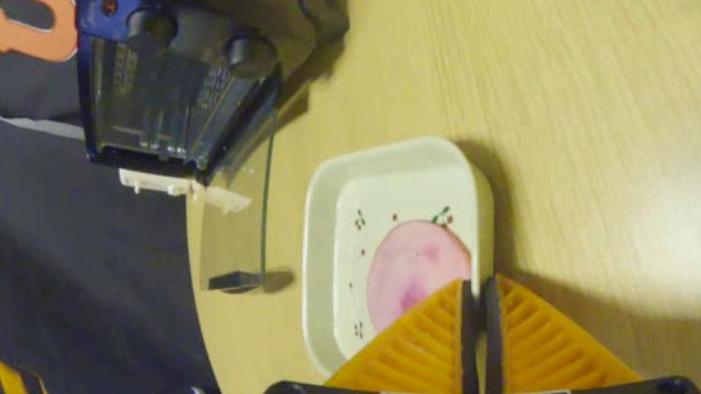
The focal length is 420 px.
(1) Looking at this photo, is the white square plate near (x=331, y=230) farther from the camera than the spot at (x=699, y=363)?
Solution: Yes
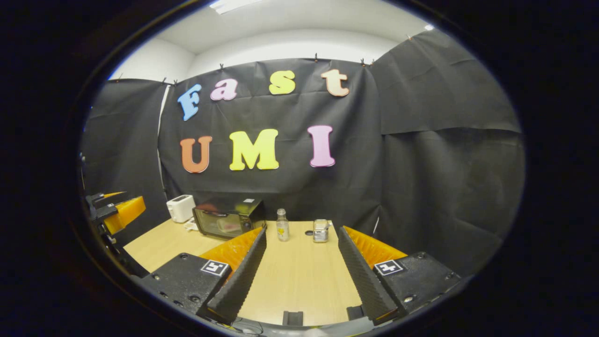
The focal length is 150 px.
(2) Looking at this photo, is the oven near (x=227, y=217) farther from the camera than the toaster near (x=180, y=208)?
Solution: No
